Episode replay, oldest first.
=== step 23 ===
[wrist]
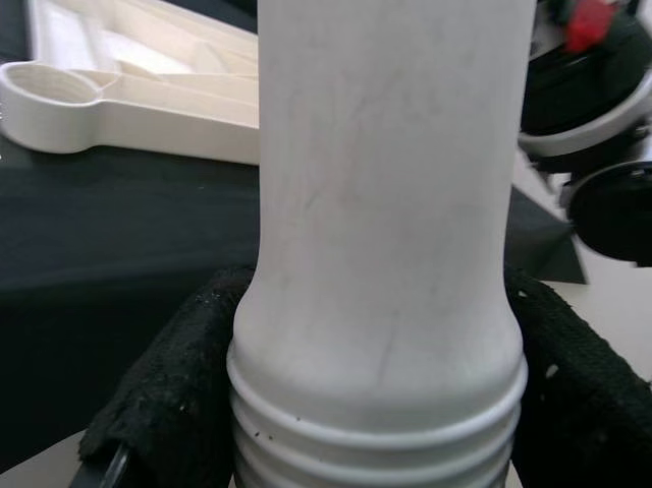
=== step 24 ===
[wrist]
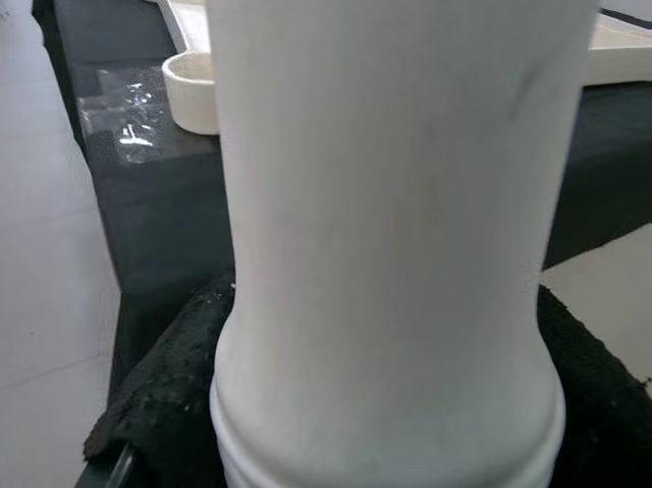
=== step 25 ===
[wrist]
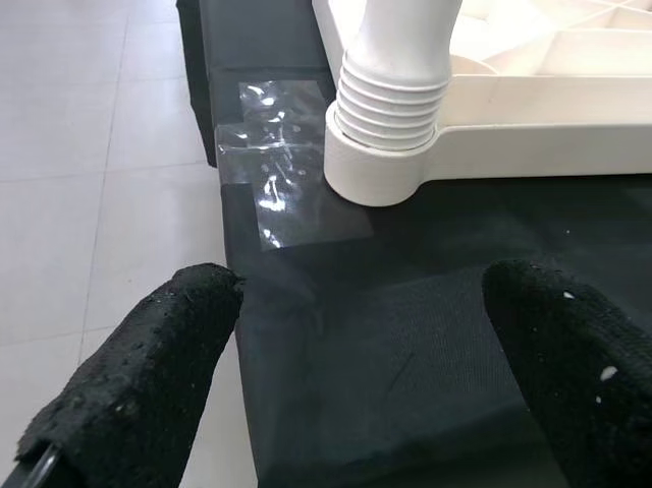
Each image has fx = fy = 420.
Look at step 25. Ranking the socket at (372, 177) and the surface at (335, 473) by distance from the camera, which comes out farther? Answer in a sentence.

The socket at (372, 177) is further.

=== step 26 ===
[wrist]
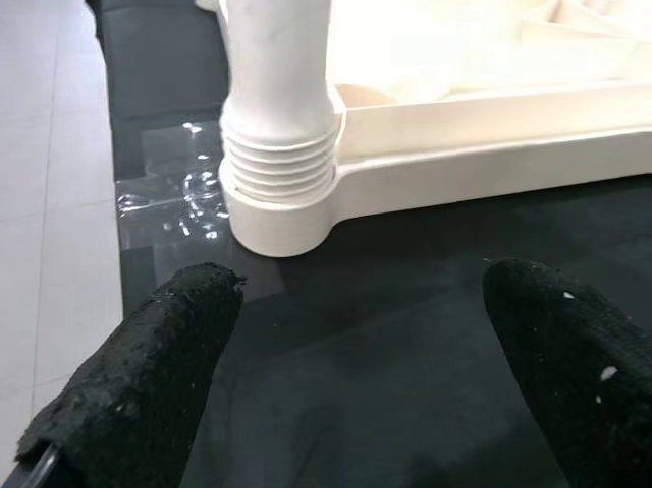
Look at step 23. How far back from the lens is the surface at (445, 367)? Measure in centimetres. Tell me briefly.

Maybe 5.5 cm.

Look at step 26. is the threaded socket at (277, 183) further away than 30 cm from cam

no

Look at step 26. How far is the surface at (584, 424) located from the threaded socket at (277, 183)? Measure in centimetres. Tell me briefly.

13.4 cm or so.

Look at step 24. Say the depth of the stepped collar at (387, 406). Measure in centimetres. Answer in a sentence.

That's 5.6 cm.

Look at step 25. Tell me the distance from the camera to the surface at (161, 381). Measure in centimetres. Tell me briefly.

Roughly 6.3 cm.

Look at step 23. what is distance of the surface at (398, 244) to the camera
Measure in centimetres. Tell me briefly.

Close to 5.4 cm.

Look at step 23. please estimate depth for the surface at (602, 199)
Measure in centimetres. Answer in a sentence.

That's 21.9 cm.

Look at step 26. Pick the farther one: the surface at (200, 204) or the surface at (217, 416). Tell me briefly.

Probably the surface at (200, 204).

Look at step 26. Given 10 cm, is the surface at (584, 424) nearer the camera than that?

yes

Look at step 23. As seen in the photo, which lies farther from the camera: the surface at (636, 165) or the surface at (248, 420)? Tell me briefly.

the surface at (636, 165)

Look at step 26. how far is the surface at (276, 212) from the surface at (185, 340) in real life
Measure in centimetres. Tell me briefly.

Looks like 11.6 cm.

